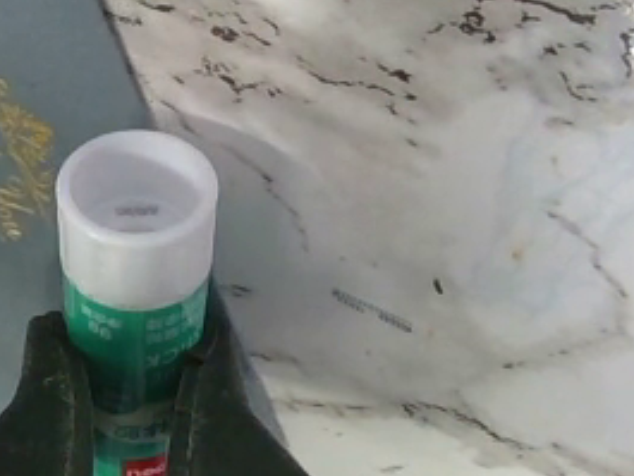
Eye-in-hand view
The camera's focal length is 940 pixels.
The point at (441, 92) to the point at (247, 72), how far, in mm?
roughly 24mm
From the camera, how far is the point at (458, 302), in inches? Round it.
Somewhere near 5in.
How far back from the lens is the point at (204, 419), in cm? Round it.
About 10cm.
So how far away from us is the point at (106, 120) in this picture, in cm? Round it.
I'd say 13cm.
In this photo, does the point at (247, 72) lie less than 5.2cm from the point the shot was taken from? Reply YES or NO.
NO
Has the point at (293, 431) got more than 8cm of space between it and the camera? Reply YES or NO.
YES
